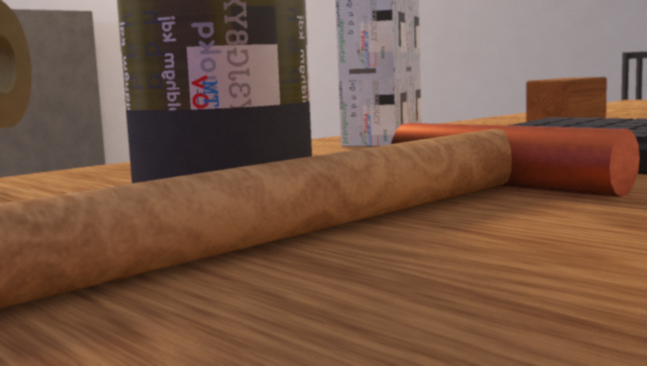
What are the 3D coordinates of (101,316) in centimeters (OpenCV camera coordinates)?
(-5.1, 3.1, 17.2)

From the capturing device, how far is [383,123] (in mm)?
512

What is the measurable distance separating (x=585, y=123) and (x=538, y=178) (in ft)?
0.490

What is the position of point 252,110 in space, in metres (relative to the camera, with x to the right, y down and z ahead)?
(-0.031, -0.031, 0.320)

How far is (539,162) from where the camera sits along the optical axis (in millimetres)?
304

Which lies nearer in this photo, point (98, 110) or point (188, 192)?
point (188, 192)

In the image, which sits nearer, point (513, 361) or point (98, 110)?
point (513, 361)

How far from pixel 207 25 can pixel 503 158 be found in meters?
0.135

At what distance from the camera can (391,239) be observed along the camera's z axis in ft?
0.778

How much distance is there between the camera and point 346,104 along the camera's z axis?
0.517 m

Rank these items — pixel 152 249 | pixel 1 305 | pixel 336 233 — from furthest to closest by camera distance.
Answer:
pixel 336 233, pixel 152 249, pixel 1 305

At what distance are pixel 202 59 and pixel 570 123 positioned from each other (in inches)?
9.36

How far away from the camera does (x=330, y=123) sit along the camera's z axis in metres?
3.668

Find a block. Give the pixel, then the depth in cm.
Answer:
(566, 97), 61.6 cm

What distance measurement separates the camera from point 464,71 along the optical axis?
12.381 ft

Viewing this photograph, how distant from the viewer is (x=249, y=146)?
32.1cm

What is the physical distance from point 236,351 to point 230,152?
180mm

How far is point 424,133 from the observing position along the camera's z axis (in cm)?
35.0
